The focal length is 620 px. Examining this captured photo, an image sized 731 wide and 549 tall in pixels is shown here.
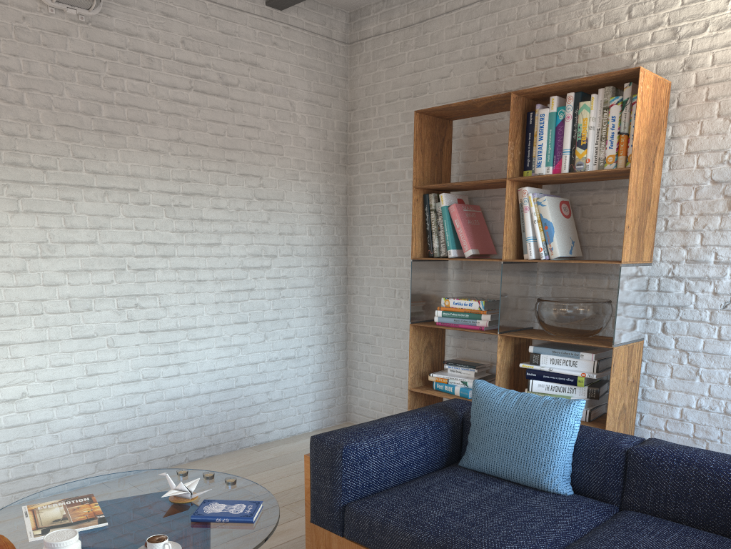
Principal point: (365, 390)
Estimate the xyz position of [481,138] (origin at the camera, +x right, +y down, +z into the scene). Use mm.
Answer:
(716, -1554, 3839)

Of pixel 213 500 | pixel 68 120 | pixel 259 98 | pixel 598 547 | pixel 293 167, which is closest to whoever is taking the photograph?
pixel 598 547

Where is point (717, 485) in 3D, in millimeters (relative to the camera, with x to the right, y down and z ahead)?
(1251, 335, 2215)

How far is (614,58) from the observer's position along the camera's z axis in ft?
10.6

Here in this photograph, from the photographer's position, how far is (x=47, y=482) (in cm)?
350

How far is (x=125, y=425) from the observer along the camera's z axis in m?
3.77

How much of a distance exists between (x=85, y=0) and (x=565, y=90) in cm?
245

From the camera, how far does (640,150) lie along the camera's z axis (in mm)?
2883

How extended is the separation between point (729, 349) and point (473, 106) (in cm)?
187

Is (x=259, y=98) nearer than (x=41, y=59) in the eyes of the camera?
No

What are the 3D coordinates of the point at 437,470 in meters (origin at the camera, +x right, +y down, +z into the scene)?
(0.34, 0.37, 2.92)

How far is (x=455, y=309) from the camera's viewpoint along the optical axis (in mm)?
3747

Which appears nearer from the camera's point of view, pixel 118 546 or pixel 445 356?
pixel 118 546

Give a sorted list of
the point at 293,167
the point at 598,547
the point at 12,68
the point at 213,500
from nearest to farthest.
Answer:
1. the point at 598,547
2. the point at 213,500
3. the point at 12,68
4. the point at 293,167

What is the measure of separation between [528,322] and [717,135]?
129 cm

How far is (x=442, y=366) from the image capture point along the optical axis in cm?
423

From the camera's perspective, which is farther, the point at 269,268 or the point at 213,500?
the point at 269,268

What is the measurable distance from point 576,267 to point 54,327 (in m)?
2.92

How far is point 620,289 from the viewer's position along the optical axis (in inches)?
117

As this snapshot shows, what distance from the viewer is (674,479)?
2.32 meters

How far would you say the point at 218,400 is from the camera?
13.8 feet

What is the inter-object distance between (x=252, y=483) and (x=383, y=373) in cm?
226

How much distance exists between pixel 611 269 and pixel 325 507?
2.06m
